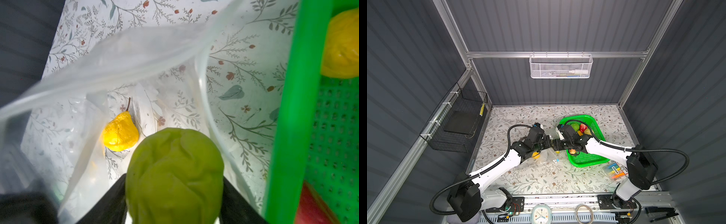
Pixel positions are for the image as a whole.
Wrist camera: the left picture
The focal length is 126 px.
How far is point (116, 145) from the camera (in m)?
0.200
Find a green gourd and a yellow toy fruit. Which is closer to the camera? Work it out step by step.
Green gourd: pixel (175, 174), depth ≈ 7.0 cm
Yellow toy fruit: pixel (120, 135), depth ≈ 20.1 cm
Comparison: 7.0 < 20.1
Closer to the camera: green gourd
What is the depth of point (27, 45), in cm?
39.6
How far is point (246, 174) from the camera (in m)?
0.164
